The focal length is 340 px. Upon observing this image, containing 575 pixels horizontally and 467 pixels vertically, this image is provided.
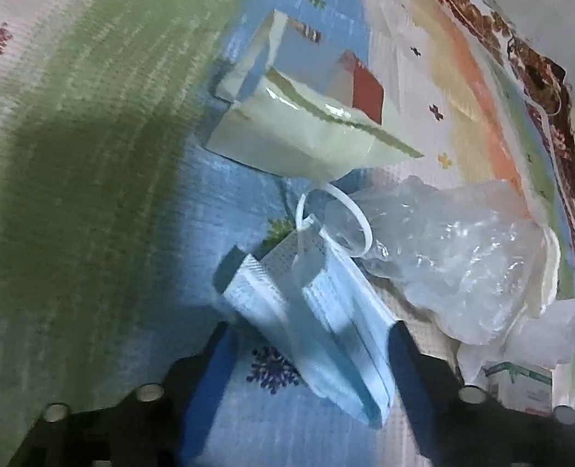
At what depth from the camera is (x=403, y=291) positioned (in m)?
0.160

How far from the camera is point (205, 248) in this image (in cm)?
13.8

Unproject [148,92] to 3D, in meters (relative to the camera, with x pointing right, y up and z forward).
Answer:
(-0.069, 0.070, 0.146)

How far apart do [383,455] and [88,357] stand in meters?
0.143

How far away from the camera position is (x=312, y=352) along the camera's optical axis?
0.126m

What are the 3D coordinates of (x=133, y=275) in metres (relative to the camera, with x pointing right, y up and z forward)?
(-0.059, -0.015, 0.118)

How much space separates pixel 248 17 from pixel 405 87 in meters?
0.157

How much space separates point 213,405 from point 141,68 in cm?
15.8

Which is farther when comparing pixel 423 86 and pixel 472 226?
pixel 423 86

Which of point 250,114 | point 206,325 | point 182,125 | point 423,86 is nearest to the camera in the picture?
point 250,114

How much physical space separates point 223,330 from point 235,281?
22 millimetres

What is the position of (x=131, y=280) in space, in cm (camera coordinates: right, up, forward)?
(-5.9, -1.7, 11.7)

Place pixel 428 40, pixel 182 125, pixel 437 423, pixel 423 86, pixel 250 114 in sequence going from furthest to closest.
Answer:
1. pixel 428 40
2. pixel 423 86
3. pixel 182 125
4. pixel 250 114
5. pixel 437 423

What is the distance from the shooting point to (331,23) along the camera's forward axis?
25.8 cm

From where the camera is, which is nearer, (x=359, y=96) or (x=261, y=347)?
(x=359, y=96)

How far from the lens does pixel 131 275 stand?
0.387 feet

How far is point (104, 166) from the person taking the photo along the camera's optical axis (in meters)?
0.123

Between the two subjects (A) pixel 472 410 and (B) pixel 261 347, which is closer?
(A) pixel 472 410

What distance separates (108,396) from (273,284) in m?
0.077

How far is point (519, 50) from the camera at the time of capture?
736 millimetres

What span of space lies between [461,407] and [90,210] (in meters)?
0.139

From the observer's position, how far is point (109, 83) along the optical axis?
13.6 centimetres

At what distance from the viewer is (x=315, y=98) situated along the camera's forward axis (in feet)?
0.332
